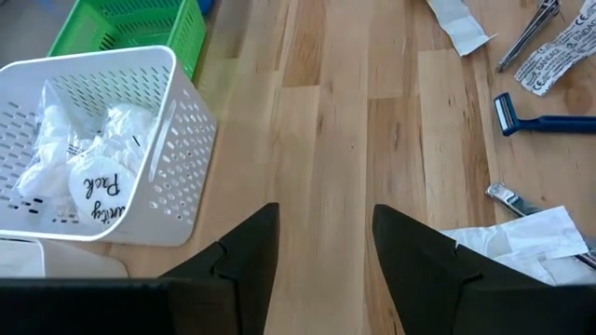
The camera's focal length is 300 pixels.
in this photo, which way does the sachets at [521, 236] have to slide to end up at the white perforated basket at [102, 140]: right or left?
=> Left.
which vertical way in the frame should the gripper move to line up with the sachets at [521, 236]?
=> Down.
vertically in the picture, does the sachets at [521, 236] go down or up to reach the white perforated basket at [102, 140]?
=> Up.
